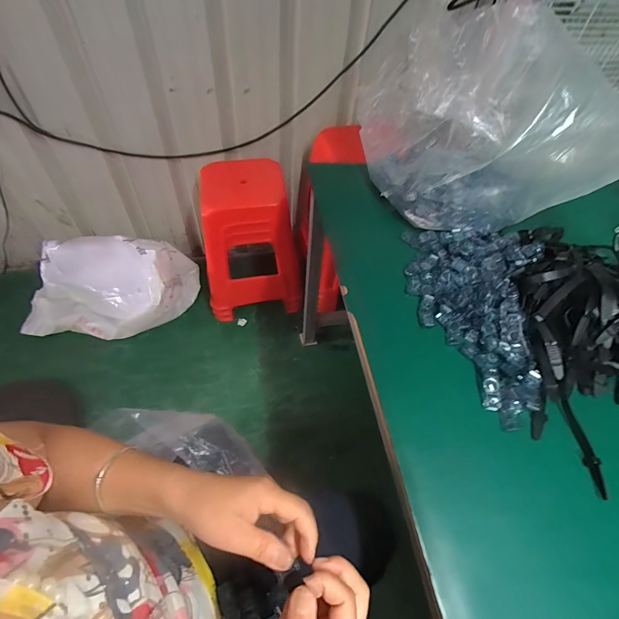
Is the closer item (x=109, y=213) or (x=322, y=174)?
(x=322, y=174)

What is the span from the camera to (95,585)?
0.791 feet

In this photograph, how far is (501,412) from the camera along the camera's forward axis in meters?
0.431

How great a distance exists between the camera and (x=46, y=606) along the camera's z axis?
0.644 ft

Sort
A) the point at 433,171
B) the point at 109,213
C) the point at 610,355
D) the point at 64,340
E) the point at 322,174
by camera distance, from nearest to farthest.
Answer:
the point at 610,355
the point at 433,171
the point at 322,174
the point at 64,340
the point at 109,213

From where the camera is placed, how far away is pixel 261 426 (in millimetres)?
1186

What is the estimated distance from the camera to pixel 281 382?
129.4cm

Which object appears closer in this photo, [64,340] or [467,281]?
[467,281]

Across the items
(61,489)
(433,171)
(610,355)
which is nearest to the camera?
(61,489)

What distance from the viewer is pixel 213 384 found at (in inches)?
50.27

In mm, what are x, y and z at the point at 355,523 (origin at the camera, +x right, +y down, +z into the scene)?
(73, 341, 537)

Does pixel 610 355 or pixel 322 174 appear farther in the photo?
pixel 322 174

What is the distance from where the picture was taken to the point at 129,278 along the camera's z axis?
54.83 inches

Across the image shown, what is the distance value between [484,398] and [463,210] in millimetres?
334

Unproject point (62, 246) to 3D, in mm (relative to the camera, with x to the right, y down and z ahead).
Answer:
(-1089, -279, 1483)

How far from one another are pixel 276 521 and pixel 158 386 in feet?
3.556

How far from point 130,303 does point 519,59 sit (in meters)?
1.414

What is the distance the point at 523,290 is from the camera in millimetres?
500

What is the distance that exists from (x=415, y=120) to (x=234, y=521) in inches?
33.52

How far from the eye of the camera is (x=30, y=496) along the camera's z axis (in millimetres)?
248

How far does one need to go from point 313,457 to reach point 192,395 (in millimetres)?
496

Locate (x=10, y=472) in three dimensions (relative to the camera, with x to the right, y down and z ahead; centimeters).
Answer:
(-20.3, 11.1, 22.9)

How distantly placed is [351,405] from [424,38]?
1.035 meters
